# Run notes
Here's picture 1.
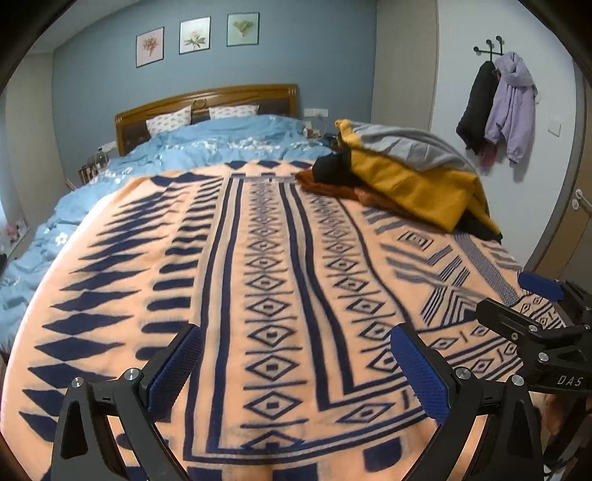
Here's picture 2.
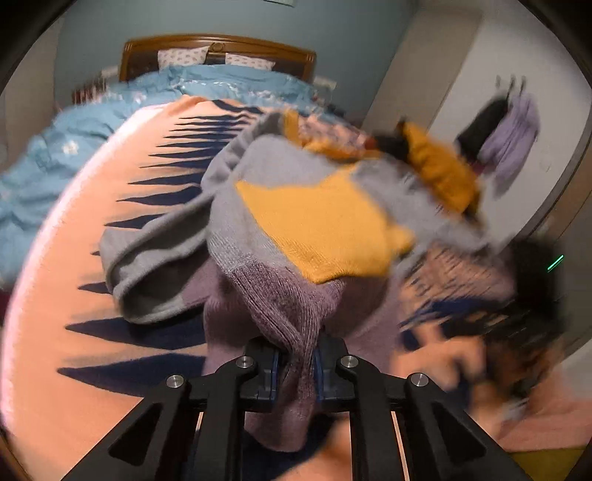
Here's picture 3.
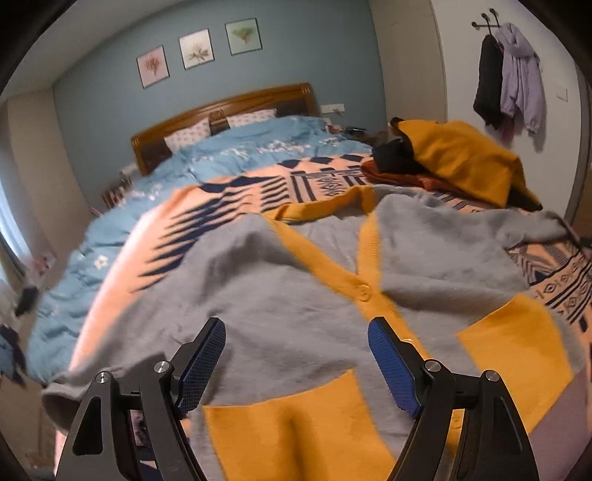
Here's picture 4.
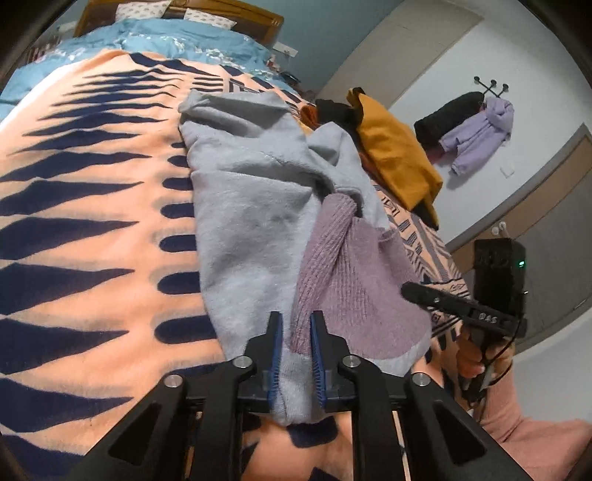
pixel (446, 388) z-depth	9 in
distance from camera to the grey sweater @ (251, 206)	5 in
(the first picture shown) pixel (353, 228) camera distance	13 in
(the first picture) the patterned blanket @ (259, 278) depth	10 in
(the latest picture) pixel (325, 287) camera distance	6 in
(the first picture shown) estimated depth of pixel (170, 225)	13 in
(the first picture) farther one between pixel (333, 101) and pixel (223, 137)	pixel (333, 101)
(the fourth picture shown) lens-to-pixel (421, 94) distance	48 in
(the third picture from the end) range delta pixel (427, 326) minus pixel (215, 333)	3 in
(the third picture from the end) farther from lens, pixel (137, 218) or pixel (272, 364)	pixel (137, 218)
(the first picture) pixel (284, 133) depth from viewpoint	57 in
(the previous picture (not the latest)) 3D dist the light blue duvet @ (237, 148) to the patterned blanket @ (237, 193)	35 in
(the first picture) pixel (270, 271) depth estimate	10 in
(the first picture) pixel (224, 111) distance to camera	61 in
